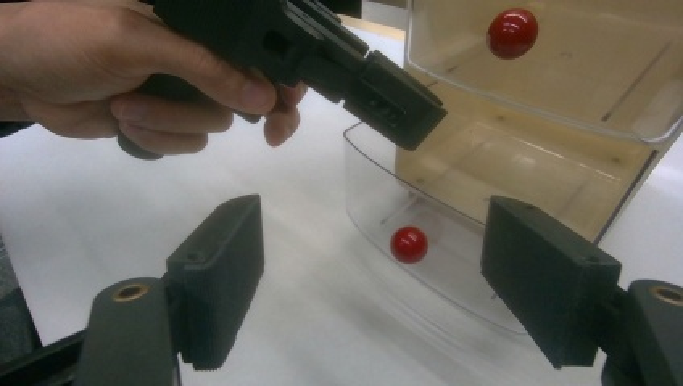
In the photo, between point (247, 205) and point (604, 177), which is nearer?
point (247, 205)

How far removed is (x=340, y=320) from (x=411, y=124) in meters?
0.114

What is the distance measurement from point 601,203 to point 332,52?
0.708ft

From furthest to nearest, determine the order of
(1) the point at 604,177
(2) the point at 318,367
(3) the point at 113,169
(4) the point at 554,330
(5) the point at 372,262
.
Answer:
(3) the point at 113,169 → (1) the point at 604,177 → (5) the point at 372,262 → (2) the point at 318,367 → (4) the point at 554,330

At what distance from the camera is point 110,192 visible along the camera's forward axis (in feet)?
0.914

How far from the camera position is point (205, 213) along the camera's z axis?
25.9 cm

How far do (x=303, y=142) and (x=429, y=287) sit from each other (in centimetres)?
17.8

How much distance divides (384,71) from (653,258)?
0.219m

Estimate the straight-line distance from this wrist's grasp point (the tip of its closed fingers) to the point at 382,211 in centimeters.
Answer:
7.0

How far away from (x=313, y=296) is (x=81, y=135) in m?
0.145

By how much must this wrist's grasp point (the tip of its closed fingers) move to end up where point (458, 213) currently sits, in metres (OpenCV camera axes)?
(0.040, 0.002, 0.034)

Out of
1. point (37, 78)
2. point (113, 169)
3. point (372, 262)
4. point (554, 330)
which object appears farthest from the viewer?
point (113, 169)

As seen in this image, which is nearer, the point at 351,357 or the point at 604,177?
the point at 351,357

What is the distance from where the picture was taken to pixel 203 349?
7.0 cm

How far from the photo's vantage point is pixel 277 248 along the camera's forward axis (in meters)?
0.233

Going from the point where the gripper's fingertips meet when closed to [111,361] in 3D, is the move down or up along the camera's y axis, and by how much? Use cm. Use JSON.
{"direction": "down", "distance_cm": 1.7}

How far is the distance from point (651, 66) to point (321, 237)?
209mm

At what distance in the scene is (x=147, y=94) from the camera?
15.3 centimetres

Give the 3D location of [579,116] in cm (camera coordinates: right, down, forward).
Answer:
(9.9, -3.2, 14.5)

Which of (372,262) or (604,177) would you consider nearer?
(372,262)

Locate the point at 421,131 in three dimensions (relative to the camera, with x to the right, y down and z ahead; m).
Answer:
(0.034, -0.027, 0.150)

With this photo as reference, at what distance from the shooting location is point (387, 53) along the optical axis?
47.9 cm

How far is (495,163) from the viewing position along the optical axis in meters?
0.269

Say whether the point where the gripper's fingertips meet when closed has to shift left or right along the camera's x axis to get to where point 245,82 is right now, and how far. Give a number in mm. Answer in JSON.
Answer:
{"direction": "left", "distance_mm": 45}

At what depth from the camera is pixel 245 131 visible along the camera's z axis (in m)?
0.342

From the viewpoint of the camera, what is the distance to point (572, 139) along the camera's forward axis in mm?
285

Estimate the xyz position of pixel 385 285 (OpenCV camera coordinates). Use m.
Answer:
(0.027, 0.056, 0.211)
